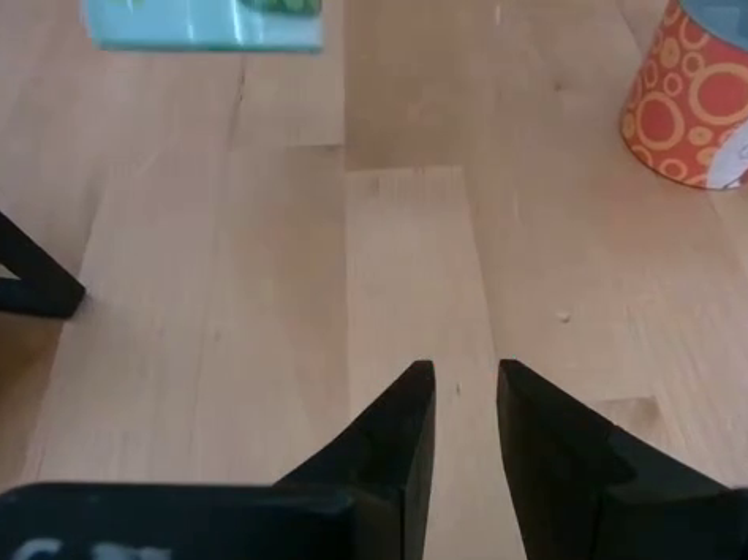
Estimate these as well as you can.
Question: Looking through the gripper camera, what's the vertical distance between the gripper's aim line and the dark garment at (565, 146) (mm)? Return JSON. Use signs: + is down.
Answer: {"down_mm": null}

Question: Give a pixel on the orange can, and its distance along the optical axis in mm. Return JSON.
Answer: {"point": [744, 71], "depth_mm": 158}

